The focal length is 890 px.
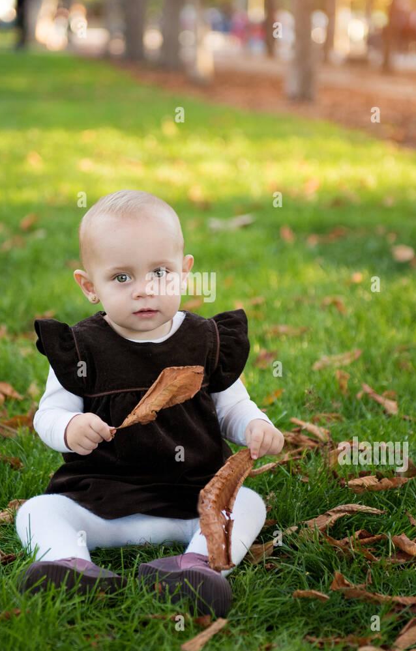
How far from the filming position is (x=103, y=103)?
50.5 ft

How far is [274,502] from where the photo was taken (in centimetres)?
300

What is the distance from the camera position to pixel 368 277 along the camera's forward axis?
5612 mm

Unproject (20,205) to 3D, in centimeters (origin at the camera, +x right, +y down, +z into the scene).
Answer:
(-159, -102, 751)

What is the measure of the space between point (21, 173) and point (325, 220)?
3472 millimetres

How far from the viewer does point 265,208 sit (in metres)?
7.41

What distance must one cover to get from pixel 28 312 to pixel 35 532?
253 centimetres

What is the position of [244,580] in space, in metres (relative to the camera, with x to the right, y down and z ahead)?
(0.10, 0.73, 2.54)

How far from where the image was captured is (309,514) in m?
2.96

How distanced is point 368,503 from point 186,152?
7.40m

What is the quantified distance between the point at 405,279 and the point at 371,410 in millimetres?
1879

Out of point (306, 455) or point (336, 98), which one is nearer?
point (306, 455)

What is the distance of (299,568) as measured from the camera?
8.65 feet

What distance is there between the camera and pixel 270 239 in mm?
6557

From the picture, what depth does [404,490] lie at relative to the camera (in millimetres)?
3093

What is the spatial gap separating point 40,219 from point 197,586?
4976 mm

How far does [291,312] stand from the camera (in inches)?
197

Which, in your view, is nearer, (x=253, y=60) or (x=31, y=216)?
(x=31, y=216)

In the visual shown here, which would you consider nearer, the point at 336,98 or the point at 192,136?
the point at 192,136

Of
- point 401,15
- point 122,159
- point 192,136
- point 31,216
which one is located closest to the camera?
point 31,216

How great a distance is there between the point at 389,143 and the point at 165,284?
9259 mm

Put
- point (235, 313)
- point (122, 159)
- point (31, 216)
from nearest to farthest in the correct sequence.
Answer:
1. point (235, 313)
2. point (31, 216)
3. point (122, 159)

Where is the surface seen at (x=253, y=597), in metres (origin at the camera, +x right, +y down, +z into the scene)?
(0.13, 0.76, 2.50)
